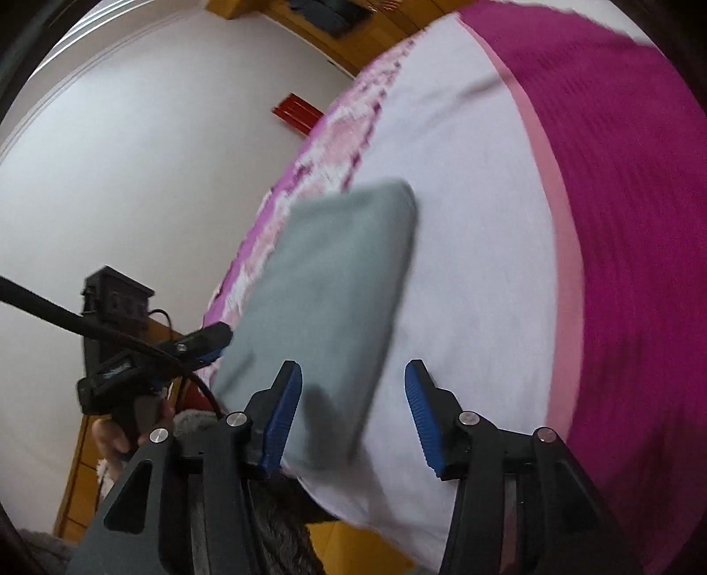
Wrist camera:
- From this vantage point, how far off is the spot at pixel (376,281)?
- I'd say 159 mm.
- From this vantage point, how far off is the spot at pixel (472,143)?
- I'd say 186 mm.
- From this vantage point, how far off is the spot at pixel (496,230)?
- I'd say 128 mm.
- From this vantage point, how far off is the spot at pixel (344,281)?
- I'd say 168 mm.
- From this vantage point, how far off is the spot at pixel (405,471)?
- I'd say 105 mm.
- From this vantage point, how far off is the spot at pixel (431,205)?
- I'd say 181 mm.
